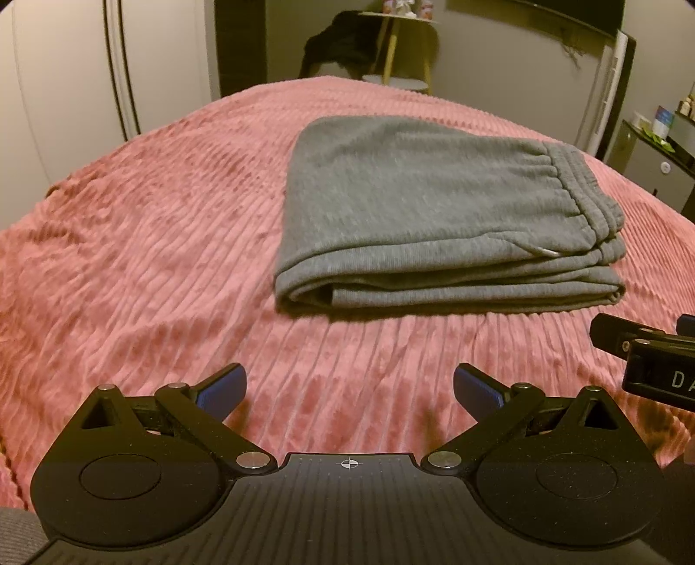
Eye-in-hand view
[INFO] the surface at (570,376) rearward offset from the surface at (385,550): 0.157 metres
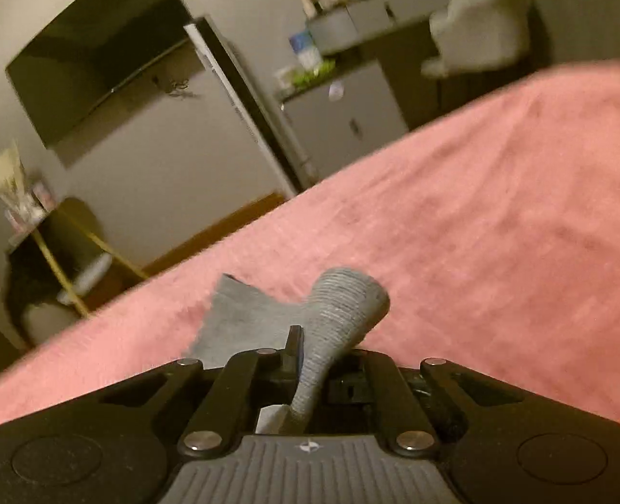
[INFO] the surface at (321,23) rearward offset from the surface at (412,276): 0.925 metres
